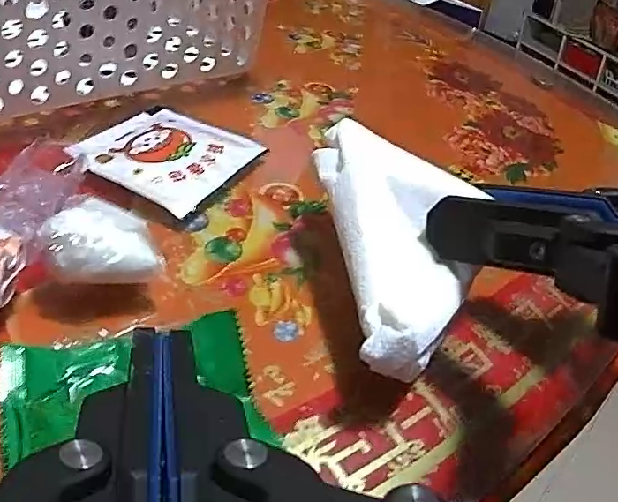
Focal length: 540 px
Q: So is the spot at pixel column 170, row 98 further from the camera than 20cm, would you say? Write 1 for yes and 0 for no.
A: 1
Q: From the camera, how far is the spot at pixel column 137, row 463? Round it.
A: roughly 8cm
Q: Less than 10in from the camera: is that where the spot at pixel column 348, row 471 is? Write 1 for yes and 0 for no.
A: 1
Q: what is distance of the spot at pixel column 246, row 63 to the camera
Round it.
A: roughly 29cm
